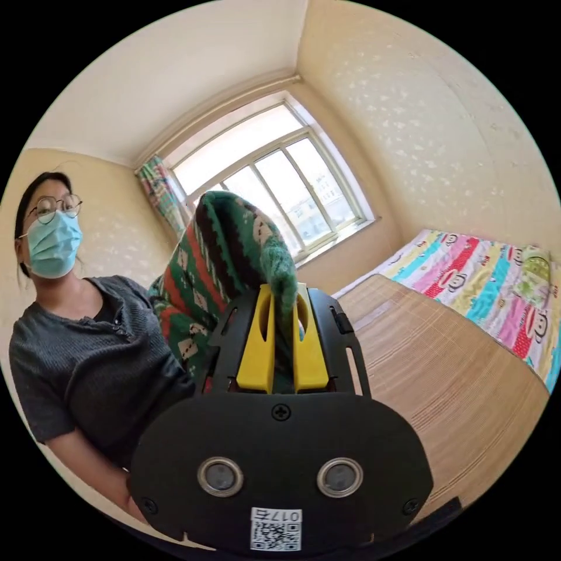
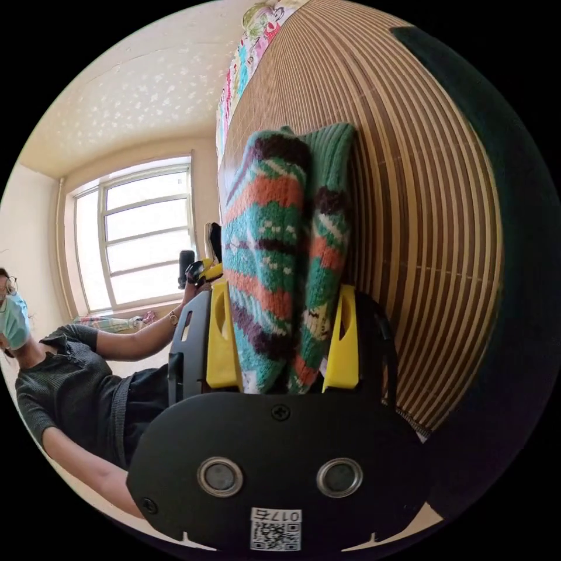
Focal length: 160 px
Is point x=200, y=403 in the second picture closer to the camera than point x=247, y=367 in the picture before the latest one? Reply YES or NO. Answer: YES.
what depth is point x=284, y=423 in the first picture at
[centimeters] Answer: 4.1
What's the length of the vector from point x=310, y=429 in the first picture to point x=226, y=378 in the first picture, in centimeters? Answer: 3.8
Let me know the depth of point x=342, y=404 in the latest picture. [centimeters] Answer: 4.5
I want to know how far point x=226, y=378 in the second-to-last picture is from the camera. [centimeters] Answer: 6.0
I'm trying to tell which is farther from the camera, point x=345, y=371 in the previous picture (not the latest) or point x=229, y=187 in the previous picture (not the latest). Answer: point x=229, y=187 in the previous picture (not the latest)
